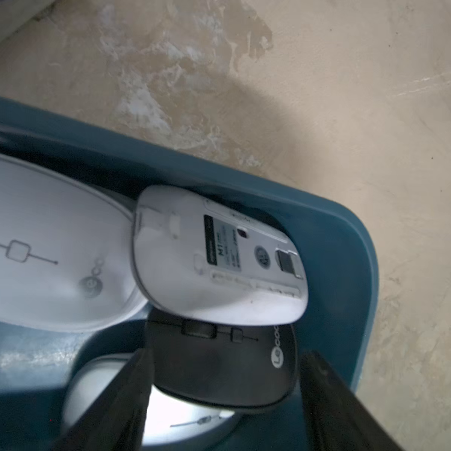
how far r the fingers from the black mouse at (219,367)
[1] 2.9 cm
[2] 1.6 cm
1

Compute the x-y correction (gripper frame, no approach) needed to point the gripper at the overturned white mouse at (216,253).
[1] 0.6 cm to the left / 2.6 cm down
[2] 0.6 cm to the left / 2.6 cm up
2

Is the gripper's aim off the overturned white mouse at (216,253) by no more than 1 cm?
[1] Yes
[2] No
2

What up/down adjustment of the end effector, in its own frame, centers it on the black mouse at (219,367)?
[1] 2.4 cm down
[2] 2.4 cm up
1

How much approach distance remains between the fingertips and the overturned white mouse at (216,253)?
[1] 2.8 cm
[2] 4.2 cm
1

